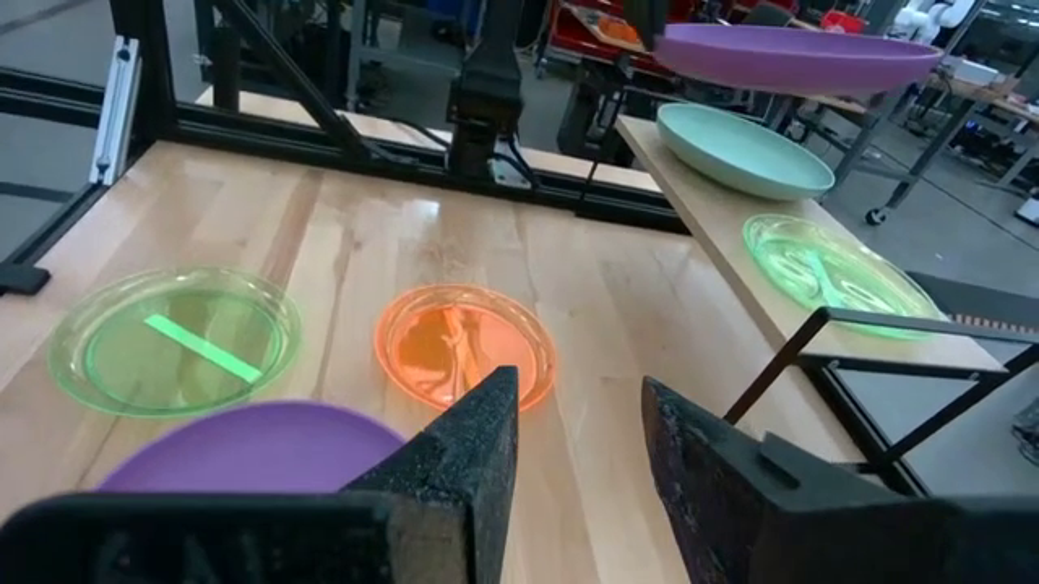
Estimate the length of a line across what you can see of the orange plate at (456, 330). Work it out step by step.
Real span ~ 15.5 cm
Opposite edges: (375, 347), (552, 347)
Span in the image = 552 - 375 = 177 px
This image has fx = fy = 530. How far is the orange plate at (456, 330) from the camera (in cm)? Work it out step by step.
Depth = focal length * real span / span in the image = 530 * 15.5 / 177 = 46.4 cm
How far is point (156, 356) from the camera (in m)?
0.367
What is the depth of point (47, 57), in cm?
231.6
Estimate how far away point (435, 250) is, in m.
0.555
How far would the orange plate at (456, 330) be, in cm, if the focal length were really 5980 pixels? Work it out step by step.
Depth = focal length * real span / span in the image = 5980 * 15.5 / 177 = 523.7 cm
